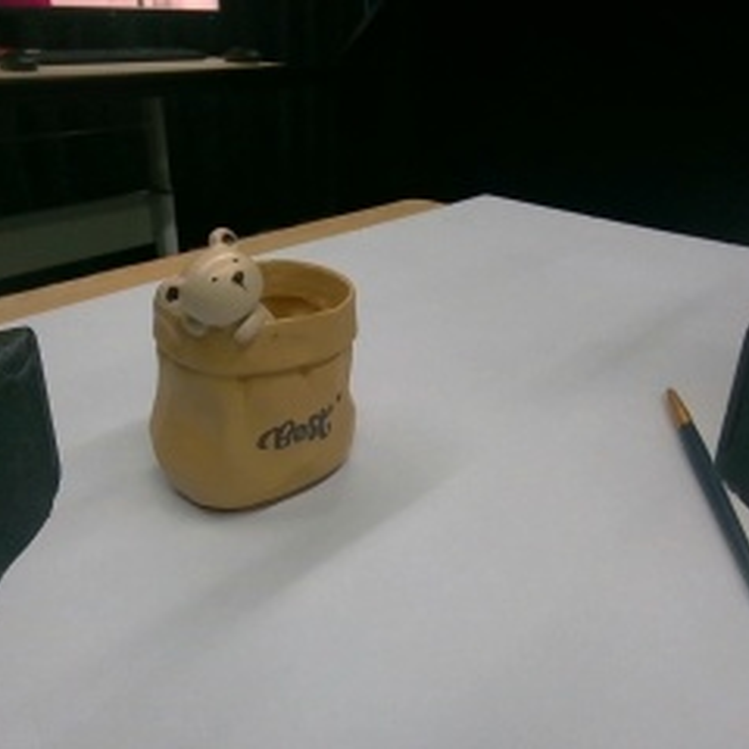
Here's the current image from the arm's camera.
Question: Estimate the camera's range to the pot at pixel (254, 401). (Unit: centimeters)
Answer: About 24.1 cm.

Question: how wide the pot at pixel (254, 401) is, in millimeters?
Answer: About 73 mm.

